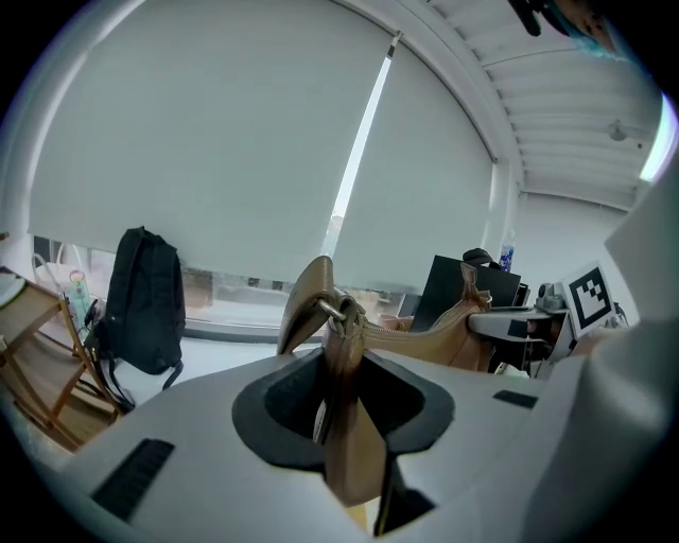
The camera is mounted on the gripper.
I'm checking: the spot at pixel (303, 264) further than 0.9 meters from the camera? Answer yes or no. no
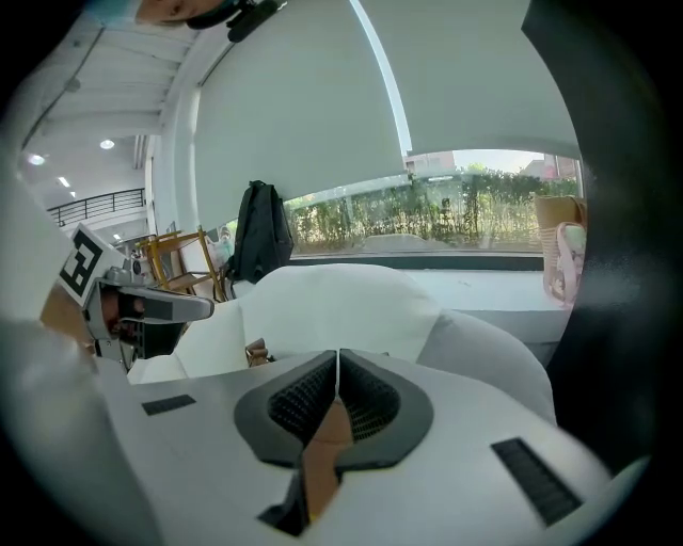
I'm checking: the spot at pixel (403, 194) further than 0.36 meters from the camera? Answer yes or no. yes
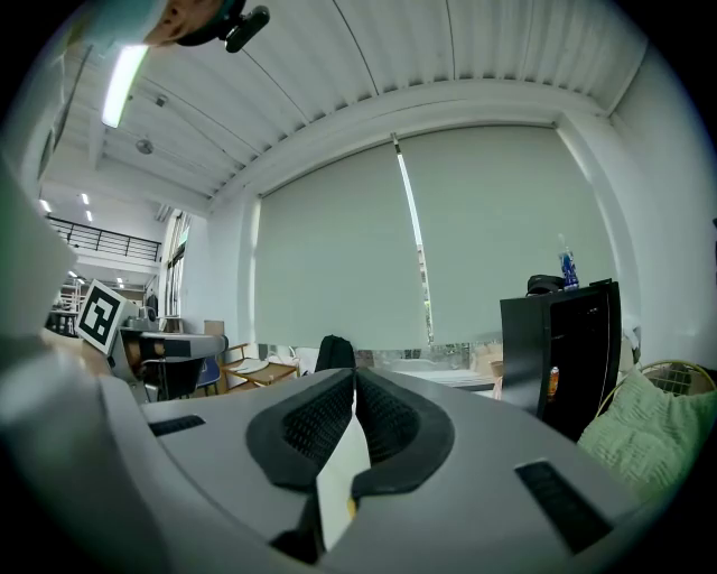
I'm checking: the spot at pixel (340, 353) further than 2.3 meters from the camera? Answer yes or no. no
